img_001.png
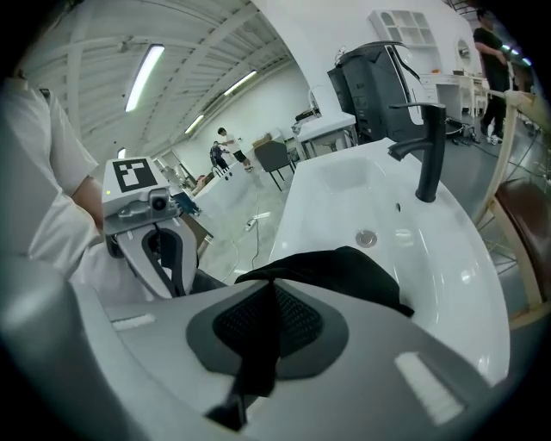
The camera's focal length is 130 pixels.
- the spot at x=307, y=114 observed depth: 6.7 feet.
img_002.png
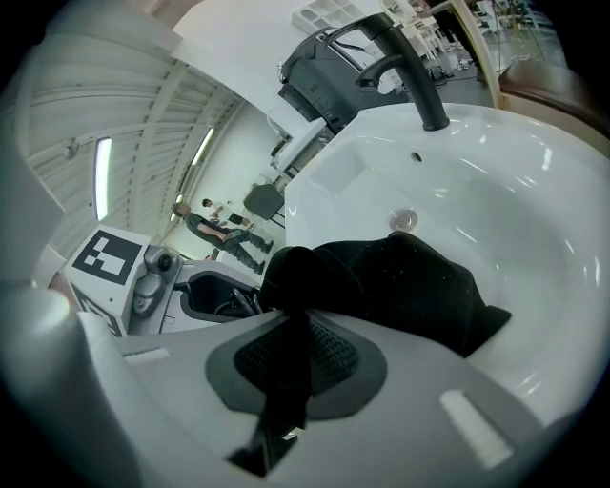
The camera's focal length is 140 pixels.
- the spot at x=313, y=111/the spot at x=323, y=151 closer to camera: The spot at x=323, y=151.
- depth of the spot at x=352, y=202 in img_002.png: 1.3 feet.
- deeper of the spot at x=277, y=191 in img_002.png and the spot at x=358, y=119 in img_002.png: The spot at x=277, y=191 in img_002.png.
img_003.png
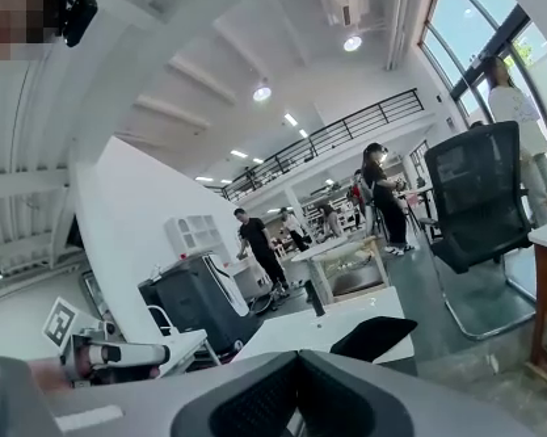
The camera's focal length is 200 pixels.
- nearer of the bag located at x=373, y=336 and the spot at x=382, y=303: The bag located at x=373, y=336.
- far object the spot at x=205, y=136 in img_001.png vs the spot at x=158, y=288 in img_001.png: The spot at x=205, y=136 in img_001.png.
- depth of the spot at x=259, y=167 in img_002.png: 13.2 feet.
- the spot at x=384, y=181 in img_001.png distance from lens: 1.0 feet.
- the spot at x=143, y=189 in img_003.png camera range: 10.3 feet.
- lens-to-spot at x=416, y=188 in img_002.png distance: 0.8 feet.
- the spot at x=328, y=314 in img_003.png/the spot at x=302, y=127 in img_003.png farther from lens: The spot at x=302, y=127 in img_003.png.
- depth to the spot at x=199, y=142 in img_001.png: 15.0 feet.
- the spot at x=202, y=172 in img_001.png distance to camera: 16.2 feet.
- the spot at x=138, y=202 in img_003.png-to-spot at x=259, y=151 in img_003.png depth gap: 13.0 feet.
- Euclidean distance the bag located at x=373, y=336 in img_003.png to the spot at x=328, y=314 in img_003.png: 1.1 feet.
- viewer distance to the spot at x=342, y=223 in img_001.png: 1.3 feet.
